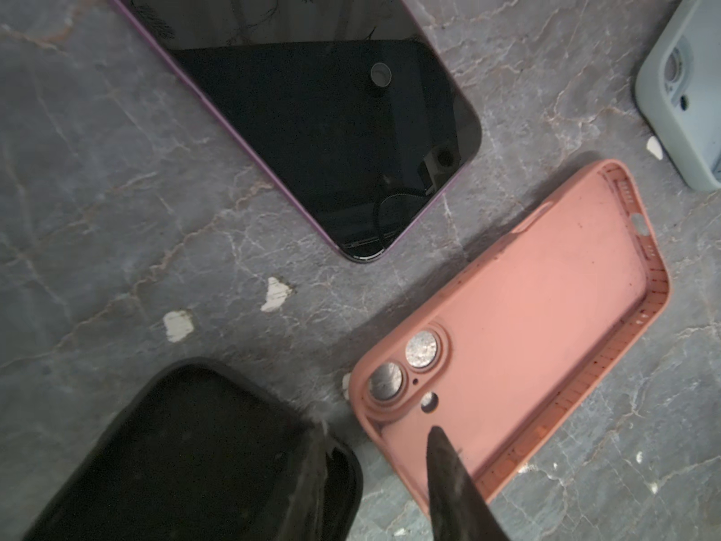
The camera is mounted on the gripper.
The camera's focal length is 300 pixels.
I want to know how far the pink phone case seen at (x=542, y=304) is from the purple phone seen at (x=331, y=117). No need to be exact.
11 centimetres
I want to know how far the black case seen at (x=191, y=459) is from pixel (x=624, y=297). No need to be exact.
19 centimetres
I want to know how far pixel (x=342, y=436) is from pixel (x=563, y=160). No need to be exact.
14 centimetres
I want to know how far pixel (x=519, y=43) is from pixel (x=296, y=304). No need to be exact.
13 centimetres
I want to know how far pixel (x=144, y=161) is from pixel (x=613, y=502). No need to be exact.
24 centimetres
